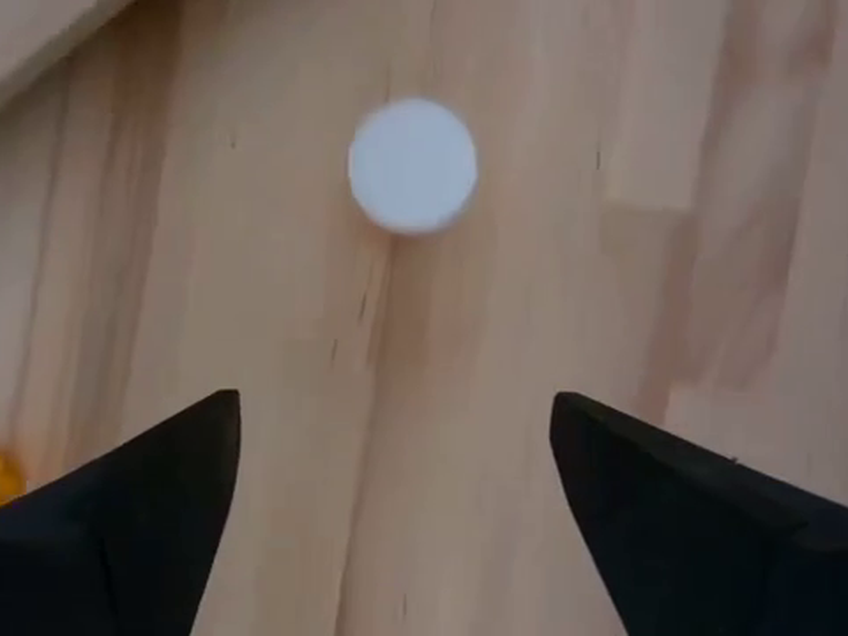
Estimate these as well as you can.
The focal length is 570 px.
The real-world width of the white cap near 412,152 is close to 4.4 centimetres.
